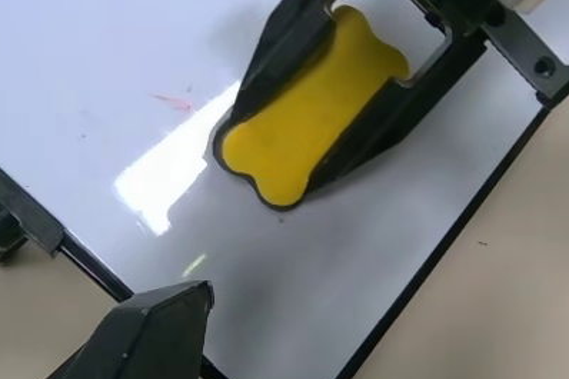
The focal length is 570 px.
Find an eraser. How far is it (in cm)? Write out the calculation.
Position in the image: (302, 107)
Opposite edges: (252, 178), (377, 39)
Apparent size = sqrt((377 - 252)^2 + (178 - 39)^2) = 187 px
True size: about 5.9 cm
Depth = focal length * true size / apparent size = 570 * 5.9 / 187 = 18.0 cm
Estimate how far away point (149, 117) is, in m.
0.176
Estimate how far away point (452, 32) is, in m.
0.162
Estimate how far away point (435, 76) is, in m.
0.169
